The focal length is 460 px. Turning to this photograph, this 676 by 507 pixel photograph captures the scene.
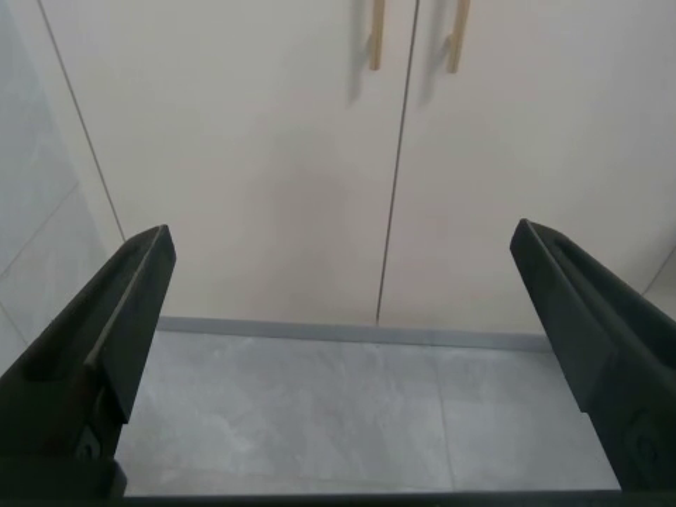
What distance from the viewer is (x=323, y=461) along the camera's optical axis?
2.353 feet

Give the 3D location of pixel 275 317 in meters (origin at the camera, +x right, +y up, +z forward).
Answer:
(-0.107, -0.108, 0.762)

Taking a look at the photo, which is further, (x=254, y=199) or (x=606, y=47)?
(x=254, y=199)

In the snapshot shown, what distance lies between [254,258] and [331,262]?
115 mm

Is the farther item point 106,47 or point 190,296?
point 190,296

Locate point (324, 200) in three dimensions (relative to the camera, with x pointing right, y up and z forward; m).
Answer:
(-0.019, 0.069, 0.601)

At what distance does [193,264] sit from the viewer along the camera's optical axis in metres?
0.687

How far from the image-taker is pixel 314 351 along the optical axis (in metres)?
0.850

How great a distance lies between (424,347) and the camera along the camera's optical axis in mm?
858

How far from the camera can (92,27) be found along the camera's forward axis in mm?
463

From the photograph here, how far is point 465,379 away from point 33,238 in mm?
696

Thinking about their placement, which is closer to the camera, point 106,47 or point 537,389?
point 106,47

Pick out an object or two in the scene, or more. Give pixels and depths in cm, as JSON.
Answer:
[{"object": "cabinet doors", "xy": [283, 168], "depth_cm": 57.0}]

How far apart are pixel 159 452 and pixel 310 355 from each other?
300 mm

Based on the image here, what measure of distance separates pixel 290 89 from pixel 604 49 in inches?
12.56

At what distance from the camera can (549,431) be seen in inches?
29.65

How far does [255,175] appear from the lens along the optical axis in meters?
0.579

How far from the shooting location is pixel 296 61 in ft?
1.584
